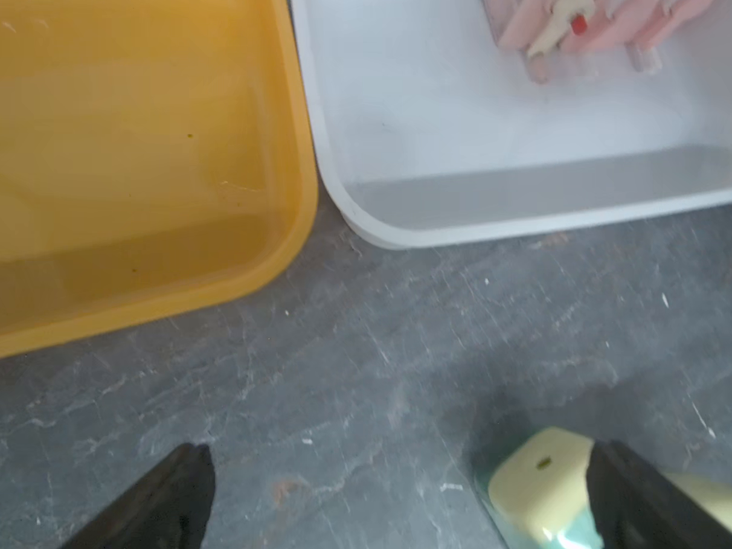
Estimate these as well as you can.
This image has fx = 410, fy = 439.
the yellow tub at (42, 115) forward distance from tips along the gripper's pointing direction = 0.20 m
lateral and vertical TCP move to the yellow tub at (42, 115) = Left 0.22 m; up 0.03 m
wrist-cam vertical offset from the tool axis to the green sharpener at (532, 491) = Down 0.10 m
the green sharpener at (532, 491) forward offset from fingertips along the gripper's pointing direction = 0.06 m
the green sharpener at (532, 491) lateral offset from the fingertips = Right 0.06 m
